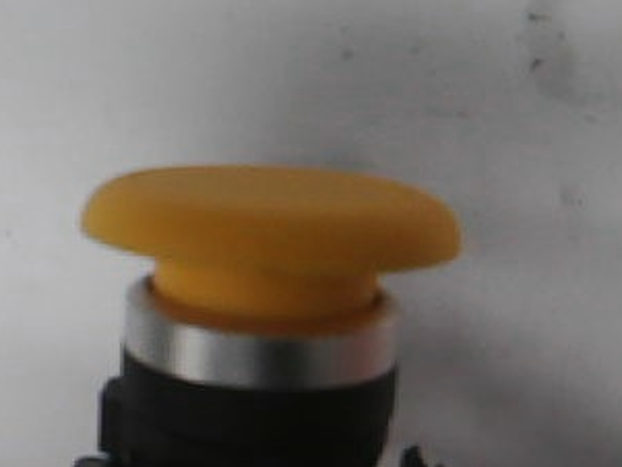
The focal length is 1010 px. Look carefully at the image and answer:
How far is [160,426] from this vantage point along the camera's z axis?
0.099 meters

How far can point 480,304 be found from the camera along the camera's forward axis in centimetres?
16.0

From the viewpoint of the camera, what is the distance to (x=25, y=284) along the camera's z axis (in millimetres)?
158

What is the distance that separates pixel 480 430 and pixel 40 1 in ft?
0.311

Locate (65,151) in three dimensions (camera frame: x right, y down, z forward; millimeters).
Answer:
(-38, -13, 156)

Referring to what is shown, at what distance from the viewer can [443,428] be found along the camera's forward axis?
16.2 cm

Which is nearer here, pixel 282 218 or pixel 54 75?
pixel 282 218

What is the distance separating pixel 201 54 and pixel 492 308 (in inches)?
2.32

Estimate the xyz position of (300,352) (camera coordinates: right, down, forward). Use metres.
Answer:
(-0.001, 0.011, 0.094)

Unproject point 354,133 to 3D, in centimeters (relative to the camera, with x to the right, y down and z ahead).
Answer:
(0.6, -1.5, 15.6)

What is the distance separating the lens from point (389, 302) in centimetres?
10.4

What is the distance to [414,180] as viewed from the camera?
6.18 inches

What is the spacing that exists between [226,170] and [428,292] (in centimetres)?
5.4

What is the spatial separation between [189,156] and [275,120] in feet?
0.047

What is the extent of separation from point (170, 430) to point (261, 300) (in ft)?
0.053

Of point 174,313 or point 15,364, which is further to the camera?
point 15,364

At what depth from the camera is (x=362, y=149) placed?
15.6 cm

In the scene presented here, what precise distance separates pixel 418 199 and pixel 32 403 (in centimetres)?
7.8

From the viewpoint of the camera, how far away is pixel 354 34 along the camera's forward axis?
6.07 inches

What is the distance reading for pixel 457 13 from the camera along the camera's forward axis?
0.505 ft
